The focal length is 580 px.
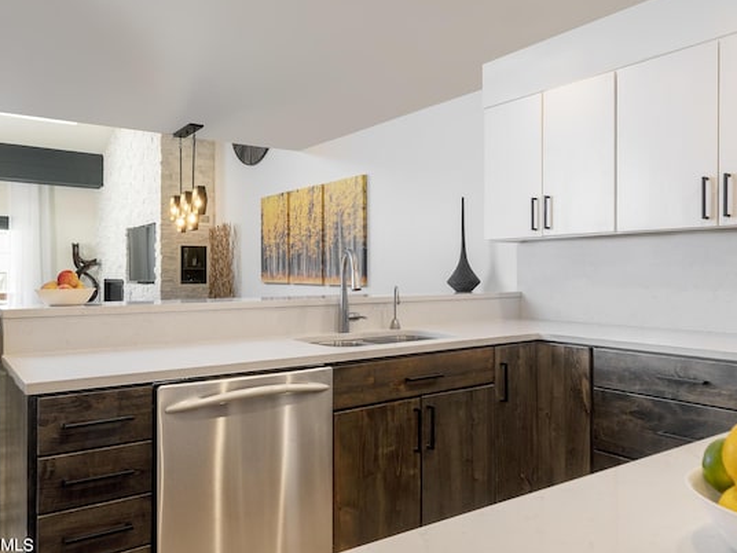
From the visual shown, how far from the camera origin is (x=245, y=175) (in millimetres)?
7094

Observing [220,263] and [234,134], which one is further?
[220,263]

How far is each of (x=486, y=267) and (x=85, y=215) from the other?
28.8 feet

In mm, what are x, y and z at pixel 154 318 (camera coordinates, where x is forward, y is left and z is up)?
(2307, 841, -165)

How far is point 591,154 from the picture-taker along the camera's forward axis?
2.67m

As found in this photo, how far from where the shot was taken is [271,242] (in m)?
6.30

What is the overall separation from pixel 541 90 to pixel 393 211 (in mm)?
1779

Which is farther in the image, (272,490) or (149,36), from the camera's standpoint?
(149,36)

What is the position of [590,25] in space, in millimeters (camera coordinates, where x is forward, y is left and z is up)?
(2681, -1022, 1154)

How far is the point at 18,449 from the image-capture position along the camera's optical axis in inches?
65.8

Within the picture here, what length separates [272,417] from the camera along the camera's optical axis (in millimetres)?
1836

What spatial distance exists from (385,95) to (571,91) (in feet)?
4.98

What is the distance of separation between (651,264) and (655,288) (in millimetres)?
112

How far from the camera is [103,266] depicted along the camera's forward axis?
982 cm

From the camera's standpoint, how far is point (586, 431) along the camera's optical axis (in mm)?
2354

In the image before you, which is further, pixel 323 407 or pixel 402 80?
pixel 402 80

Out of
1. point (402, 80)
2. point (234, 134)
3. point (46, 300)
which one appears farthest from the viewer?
point (234, 134)

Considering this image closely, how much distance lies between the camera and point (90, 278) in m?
10.3

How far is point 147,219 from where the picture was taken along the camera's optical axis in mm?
7748

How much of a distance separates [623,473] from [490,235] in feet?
7.70

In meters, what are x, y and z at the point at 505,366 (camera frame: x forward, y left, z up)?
(2.46, -0.58, -0.38)

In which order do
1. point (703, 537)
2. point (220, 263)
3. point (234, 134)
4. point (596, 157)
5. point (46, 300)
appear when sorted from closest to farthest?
point (703, 537)
point (46, 300)
point (596, 157)
point (234, 134)
point (220, 263)

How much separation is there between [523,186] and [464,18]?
33.9 inches
